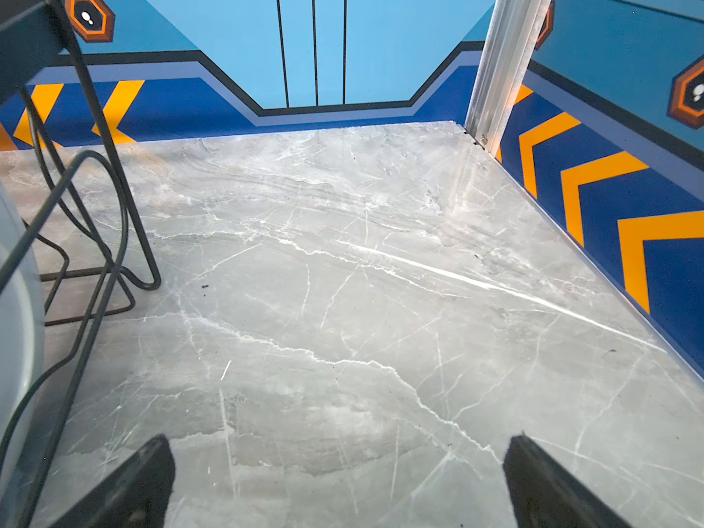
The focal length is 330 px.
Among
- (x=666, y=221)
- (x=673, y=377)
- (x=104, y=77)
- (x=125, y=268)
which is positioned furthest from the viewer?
(x=104, y=77)

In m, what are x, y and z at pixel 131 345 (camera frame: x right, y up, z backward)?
(-0.139, -0.048, -0.202)

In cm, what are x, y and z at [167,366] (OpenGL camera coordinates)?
(-11.1, -5.8, -19.4)

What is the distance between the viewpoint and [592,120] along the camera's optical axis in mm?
328

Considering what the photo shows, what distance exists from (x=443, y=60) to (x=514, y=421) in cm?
40.3

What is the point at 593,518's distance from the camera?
0.221 ft

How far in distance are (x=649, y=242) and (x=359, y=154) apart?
0.916ft

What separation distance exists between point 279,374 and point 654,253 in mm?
319

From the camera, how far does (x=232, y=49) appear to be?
1.195ft

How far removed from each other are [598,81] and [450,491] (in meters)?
0.360

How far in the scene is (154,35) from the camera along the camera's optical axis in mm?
341

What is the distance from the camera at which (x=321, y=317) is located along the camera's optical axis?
0.223 meters

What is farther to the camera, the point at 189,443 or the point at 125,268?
the point at 125,268

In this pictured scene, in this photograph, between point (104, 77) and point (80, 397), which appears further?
point (104, 77)

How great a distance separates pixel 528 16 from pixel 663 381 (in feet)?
1.207

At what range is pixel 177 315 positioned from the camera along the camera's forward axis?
0.218 metres

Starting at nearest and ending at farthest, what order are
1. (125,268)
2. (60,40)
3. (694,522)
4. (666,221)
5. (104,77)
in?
(60,40) < (694,522) < (125,268) < (666,221) < (104,77)

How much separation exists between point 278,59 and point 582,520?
435 mm

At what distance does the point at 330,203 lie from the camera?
0.309 m

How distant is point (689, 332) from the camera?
0.265 meters

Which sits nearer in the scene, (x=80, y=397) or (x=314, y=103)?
(x=80, y=397)

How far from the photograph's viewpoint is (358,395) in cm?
18.7

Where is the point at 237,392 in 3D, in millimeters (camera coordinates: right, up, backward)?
(-66, -69, -185)
